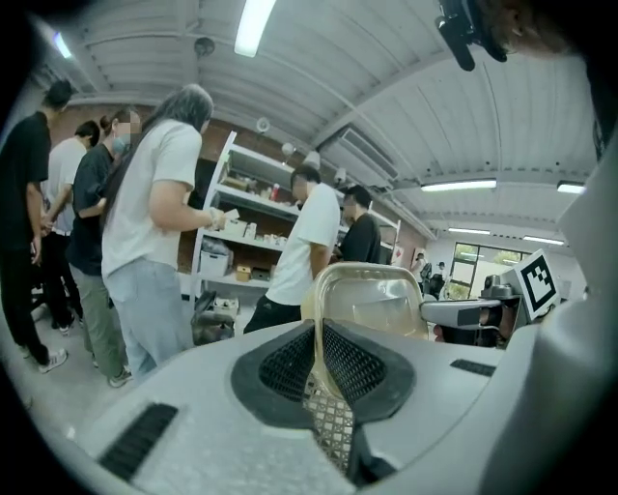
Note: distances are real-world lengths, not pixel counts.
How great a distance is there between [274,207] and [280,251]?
2.521ft

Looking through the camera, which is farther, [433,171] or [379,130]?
[433,171]

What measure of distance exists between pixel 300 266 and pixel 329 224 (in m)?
0.246

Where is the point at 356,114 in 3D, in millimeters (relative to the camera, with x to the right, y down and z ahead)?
(500, -1469, 1248)

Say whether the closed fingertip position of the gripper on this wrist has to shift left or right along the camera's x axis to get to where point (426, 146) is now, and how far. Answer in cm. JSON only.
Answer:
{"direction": "right", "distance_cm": 159.3}

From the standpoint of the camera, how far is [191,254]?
59.64 inches

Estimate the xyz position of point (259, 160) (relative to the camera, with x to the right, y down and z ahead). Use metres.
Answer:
(-0.514, -0.855, 1.265)

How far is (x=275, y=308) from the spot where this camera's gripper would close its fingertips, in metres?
0.687

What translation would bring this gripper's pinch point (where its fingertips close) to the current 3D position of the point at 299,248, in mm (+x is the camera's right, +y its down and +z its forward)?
(-65, -44, 595)

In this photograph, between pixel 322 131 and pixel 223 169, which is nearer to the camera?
pixel 223 169

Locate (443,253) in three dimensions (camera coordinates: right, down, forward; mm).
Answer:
(4714, 244, 4163)

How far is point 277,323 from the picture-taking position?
28.60 inches

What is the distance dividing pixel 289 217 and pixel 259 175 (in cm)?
67.6

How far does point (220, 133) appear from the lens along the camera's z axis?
1462mm

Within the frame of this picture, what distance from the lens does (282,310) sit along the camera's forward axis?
0.716 m

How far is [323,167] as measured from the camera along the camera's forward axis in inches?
90.24

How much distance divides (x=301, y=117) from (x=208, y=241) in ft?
6.590

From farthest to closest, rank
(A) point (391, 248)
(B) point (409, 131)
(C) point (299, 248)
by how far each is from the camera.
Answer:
(A) point (391, 248) > (B) point (409, 131) > (C) point (299, 248)

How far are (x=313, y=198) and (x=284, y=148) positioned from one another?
1177 mm

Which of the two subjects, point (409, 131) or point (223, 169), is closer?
point (223, 169)

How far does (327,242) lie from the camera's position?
685 mm

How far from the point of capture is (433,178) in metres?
2.025

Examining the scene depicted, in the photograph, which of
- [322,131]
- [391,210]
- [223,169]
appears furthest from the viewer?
[391,210]

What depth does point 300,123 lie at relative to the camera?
5.835 feet

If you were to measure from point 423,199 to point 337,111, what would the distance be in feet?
9.487

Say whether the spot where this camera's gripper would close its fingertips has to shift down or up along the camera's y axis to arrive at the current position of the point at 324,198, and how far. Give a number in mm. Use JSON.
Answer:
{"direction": "up", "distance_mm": 294}

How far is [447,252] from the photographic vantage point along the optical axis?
406.0cm
